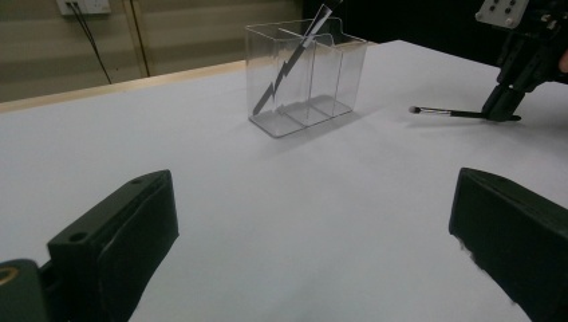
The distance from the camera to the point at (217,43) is 157cm.
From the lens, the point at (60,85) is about 119cm away.
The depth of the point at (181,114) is 34cm.
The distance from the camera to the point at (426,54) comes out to 59cm.
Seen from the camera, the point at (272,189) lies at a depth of 24cm.
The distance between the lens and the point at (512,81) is 34cm.
